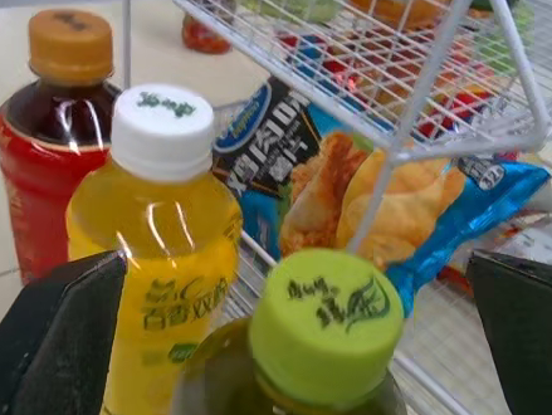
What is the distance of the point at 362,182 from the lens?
0.248 meters

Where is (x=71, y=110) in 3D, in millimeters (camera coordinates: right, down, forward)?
(-79, -37, 187)

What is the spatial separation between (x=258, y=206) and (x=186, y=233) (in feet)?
0.435

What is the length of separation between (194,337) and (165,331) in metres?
0.014

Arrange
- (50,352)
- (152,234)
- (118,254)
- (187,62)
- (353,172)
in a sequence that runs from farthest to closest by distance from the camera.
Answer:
(187,62) > (353,172) > (152,234) > (118,254) > (50,352)

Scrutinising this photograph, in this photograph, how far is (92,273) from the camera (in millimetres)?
82

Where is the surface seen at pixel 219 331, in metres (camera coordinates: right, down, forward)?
(-0.014, 0.031, 0.123)

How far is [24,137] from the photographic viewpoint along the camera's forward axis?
0.185 m

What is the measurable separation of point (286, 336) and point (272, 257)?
0.195m

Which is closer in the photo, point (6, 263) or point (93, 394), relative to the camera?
point (93, 394)

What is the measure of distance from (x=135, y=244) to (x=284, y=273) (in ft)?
0.214

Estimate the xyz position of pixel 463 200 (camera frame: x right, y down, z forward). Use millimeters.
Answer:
(89, -3, 240)

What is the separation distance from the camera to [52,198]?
196 millimetres

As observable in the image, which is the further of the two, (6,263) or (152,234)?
(6,263)

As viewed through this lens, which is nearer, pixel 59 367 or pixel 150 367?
pixel 59 367

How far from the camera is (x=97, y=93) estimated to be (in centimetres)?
19.2

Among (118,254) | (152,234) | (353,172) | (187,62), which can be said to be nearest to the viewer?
(118,254)

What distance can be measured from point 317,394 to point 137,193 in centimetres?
8.3

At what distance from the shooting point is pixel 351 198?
0.821 ft

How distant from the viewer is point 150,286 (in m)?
0.149

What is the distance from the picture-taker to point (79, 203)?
15.7 centimetres

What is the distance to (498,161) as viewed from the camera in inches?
9.49

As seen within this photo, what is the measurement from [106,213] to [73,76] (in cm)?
6.4
